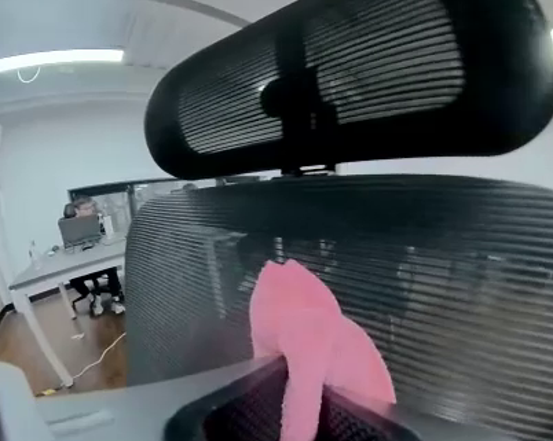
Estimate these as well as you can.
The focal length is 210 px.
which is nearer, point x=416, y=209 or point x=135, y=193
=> point x=416, y=209
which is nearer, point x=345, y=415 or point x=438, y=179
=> point x=345, y=415
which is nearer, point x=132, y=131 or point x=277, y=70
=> point x=277, y=70
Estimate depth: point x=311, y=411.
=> 2.8 in
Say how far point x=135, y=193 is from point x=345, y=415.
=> 141.5 in
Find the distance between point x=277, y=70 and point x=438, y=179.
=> 6.0 in
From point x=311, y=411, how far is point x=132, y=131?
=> 143.3 in
